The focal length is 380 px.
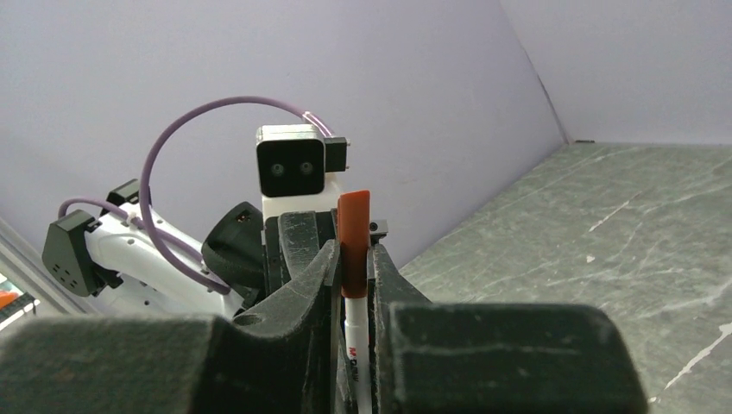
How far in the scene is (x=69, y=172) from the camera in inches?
25.38

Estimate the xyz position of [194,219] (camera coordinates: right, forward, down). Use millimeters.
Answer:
(-337, 707, 27)

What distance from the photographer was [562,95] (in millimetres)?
809

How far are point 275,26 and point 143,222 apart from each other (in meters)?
0.477

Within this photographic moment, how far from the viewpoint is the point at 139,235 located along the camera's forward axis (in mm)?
354

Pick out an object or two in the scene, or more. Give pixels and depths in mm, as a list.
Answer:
- red-brown cap [354, 233]: 145 mm
- white pen [356, 337]: 148 mm

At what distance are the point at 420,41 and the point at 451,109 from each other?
151 mm

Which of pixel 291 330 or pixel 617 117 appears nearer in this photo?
pixel 291 330

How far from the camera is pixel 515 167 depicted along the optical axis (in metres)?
0.863

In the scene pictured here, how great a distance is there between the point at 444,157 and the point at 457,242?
7.40 inches

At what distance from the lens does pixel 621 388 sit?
31mm

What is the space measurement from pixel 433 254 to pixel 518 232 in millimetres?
181

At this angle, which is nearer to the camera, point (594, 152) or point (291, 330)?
point (291, 330)

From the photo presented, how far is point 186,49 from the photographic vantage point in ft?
2.149

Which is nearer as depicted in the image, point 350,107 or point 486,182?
point 350,107

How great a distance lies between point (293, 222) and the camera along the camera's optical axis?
216mm

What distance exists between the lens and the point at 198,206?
27.73 inches

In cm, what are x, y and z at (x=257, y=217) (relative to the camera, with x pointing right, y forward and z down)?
(-9.3, 30.4, 1.0)
